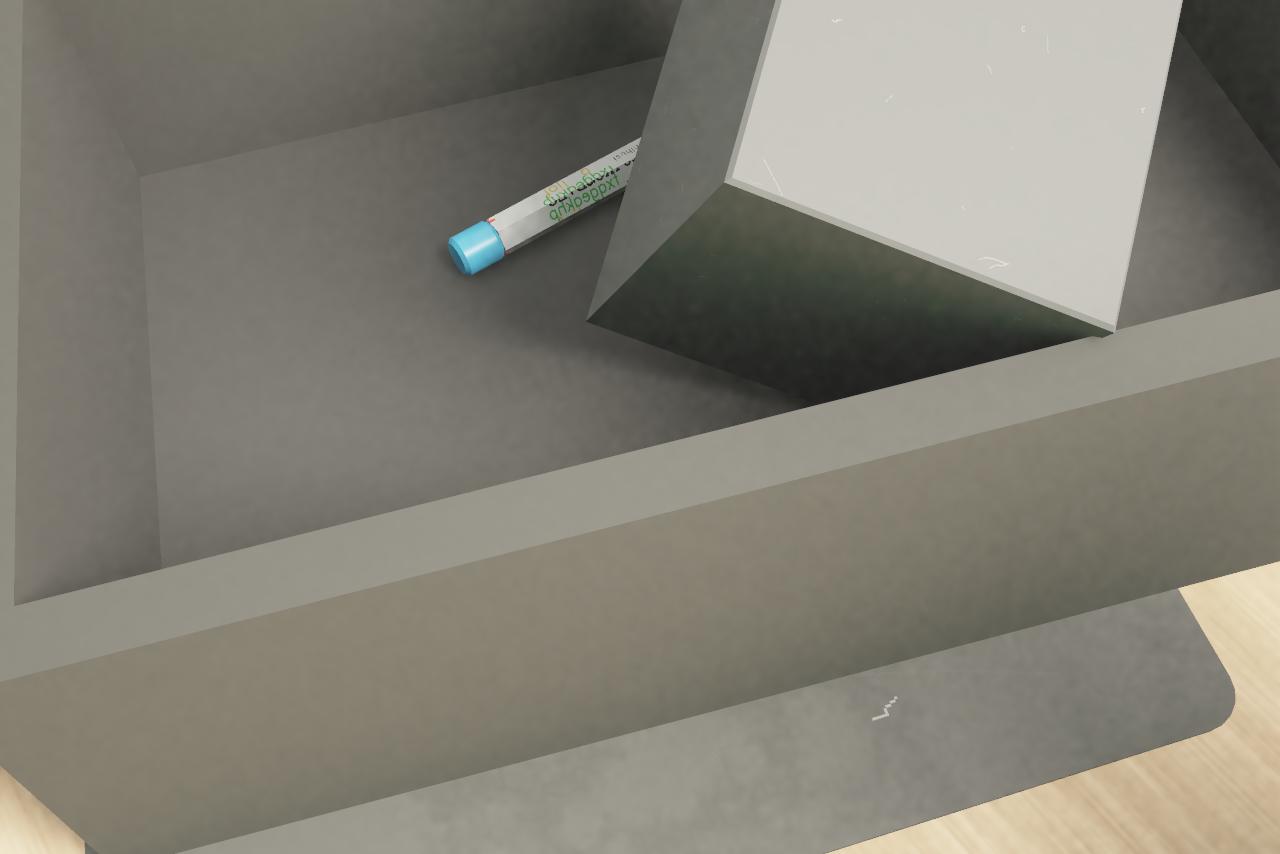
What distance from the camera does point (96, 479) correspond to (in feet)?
0.93

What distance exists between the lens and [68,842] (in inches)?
11.16

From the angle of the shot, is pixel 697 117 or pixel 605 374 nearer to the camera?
pixel 697 117

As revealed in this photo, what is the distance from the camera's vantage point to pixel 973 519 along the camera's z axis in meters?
0.25

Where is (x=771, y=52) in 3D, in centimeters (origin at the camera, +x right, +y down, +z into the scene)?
(2.0, -5.8, 22.6)

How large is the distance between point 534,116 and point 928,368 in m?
0.16

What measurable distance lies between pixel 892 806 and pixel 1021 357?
9.1cm

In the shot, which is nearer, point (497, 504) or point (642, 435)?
point (497, 504)

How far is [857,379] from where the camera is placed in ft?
0.96

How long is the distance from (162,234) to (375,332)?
6.9cm

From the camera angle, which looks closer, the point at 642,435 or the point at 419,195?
the point at 642,435

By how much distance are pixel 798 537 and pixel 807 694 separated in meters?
0.06

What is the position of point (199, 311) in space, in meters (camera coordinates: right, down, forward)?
(-0.107, -0.028, 0.357)

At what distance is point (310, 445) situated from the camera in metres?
0.33

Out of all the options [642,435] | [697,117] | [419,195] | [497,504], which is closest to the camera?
[497,504]

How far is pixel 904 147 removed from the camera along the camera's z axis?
0.753ft

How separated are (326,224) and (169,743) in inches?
6.40

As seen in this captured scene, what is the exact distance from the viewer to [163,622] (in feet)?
0.73

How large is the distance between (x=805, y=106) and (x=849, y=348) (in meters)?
0.06

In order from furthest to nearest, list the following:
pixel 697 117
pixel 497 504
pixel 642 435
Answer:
pixel 642 435, pixel 697 117, pixel 497 504

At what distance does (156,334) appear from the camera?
0.35 meters

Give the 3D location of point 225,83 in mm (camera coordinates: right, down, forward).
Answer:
(-105, -87, 370)

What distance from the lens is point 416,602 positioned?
22.9cm
